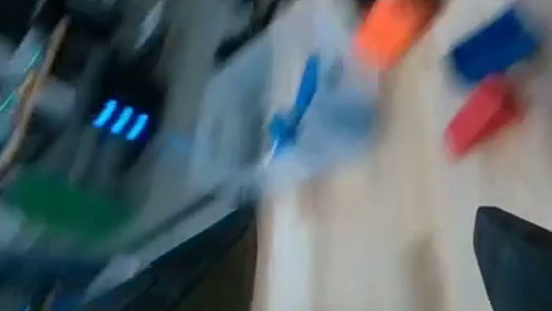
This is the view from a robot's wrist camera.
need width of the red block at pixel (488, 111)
3.1 cm.
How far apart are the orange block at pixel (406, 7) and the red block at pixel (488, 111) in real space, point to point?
14.5 cm.
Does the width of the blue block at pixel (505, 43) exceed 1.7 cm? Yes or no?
Yes.
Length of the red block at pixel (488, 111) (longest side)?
5.9 cm.
